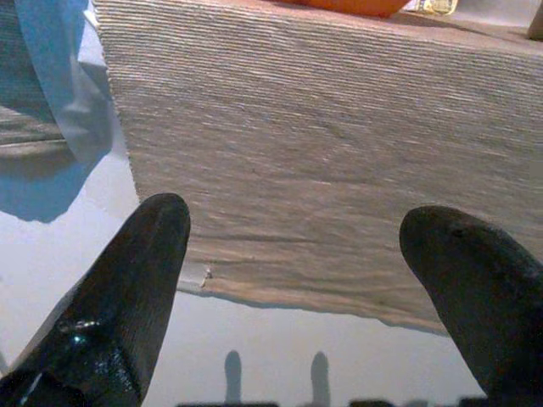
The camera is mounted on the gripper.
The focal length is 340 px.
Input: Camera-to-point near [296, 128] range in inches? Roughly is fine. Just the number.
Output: 7
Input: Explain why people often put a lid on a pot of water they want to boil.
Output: A lid traps heat and steam, so the water boils faster and uses less energy.
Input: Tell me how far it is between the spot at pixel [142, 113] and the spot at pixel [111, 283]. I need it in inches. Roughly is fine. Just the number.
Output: 5
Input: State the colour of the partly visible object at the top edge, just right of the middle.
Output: Orange
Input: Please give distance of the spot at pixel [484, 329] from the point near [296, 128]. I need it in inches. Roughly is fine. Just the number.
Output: 5
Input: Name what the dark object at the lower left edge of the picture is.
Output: A black gripper finger
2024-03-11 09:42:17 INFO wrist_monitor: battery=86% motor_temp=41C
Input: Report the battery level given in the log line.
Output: 86%
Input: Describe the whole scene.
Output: Two black gripper fingers reach in from the lower corners over a pale surface. Between and beyond them is a brownish, ribbed sheet of material with an orange object partly visible at the top edge. Something blue is at the upper left, and small shadows fall on the pale surface near the bottom.
